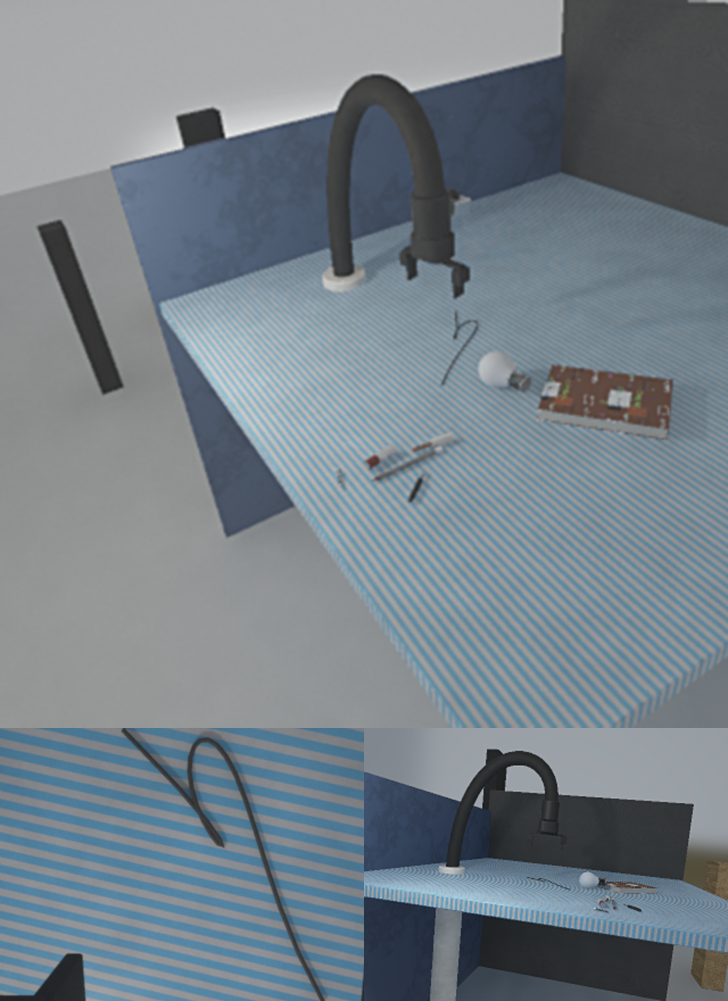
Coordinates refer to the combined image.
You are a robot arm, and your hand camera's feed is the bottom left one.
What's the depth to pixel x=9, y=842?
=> 22.2 centimetres
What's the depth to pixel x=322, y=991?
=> 23.6 centimetres
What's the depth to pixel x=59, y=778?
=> 21.2 centimetres
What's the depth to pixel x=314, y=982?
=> 23.1 centimetres
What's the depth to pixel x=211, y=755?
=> 20.5 centimetres
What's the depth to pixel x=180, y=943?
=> 23.3 centimetres
